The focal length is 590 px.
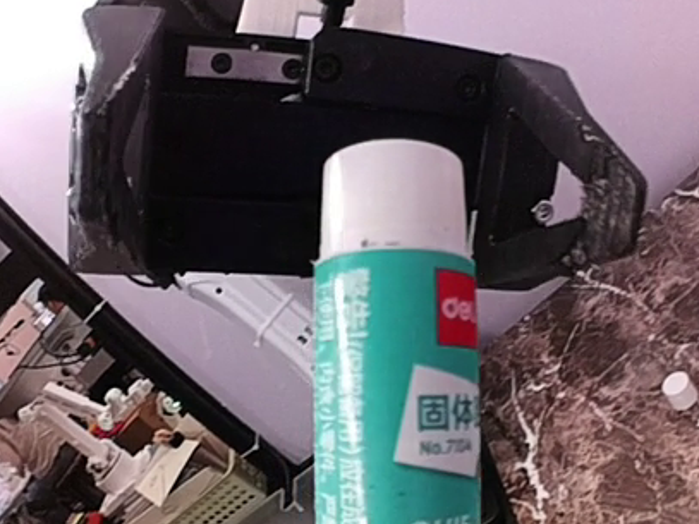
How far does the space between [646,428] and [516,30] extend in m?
0.459

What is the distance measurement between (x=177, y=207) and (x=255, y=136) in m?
0.028

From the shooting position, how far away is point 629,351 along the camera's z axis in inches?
20.00

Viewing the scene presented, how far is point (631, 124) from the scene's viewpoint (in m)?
0.665

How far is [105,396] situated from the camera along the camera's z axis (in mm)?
1186

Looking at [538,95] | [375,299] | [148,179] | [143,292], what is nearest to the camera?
[375,299]

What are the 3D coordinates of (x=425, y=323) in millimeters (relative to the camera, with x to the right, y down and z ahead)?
(10, 8, 75)

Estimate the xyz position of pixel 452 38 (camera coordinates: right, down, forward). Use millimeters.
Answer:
(114, -255, 632)

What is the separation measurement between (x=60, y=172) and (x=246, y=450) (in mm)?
442

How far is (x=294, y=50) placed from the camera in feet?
0.524

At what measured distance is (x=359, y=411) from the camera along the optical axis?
0.238 ft

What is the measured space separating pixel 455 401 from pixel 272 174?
100 mm

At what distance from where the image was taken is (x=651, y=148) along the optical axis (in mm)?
675

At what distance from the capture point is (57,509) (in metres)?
2.881

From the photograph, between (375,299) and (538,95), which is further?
(538,95)

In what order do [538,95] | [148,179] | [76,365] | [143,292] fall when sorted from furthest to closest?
[76,365] > [143,292] > [148,179] > [538,95]

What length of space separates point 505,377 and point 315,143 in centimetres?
52.6

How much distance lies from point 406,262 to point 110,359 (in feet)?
3.020

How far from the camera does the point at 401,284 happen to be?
0.076 meters

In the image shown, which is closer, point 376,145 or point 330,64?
point 376,145

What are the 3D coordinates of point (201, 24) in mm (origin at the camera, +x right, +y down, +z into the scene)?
(-56, -89, 205)

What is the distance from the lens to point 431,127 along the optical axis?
0.531 ft

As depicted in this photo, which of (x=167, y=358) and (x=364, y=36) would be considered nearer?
(x=364, y=36)
